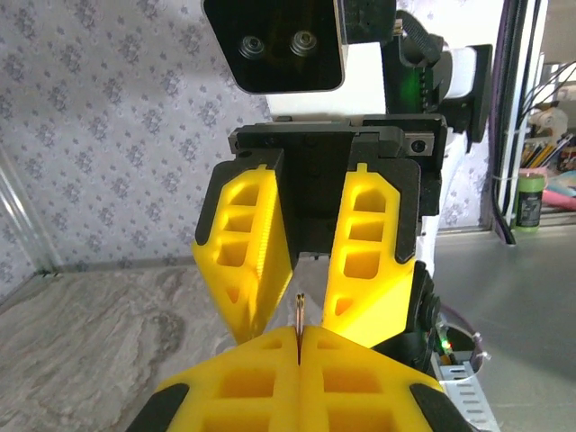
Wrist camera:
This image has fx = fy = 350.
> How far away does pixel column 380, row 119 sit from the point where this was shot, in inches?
around 6.0 in
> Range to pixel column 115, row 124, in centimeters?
around 69.7 cm
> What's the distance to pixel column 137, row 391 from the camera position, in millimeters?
around 481 mm
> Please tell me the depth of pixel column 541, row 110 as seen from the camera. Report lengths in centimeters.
around 98.2 cm
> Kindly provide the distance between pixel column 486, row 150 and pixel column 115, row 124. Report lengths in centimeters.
around 72.3 cm
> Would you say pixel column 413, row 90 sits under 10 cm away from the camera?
no
